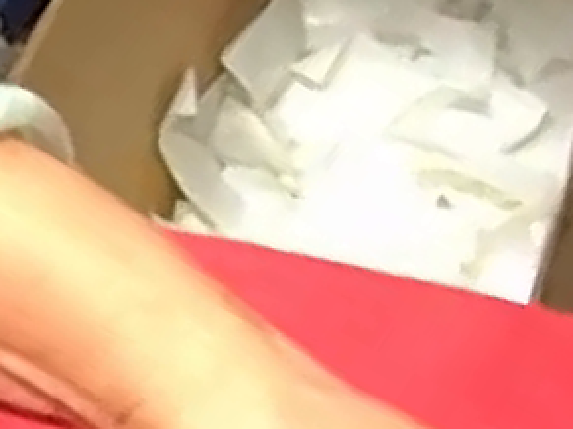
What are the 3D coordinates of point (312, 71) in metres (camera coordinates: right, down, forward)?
(0.020, -0.112, 1.168)

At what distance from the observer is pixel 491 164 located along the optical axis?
1132mm

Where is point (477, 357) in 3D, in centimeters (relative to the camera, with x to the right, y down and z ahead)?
(5.6, 4.2, 43.2)

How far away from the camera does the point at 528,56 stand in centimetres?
121.4

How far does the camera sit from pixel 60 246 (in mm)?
317

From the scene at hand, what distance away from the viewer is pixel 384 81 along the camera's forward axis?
116.5 centimetres

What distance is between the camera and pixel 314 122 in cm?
115.7

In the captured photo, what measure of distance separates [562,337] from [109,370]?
0.538 ft

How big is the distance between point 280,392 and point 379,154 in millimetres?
849

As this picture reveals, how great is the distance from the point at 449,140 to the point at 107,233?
83.8cm

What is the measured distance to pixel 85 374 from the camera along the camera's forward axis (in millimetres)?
318

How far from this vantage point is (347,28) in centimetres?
117.8

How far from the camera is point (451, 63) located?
1.17 meters

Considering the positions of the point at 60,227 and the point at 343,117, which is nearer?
the point at 60,227

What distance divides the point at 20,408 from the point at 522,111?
33.44 inches

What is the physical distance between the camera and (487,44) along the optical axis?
116.8cm

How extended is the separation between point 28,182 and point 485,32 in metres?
0.88

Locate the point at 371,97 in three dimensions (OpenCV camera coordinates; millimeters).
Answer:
(67, -92, 1161)
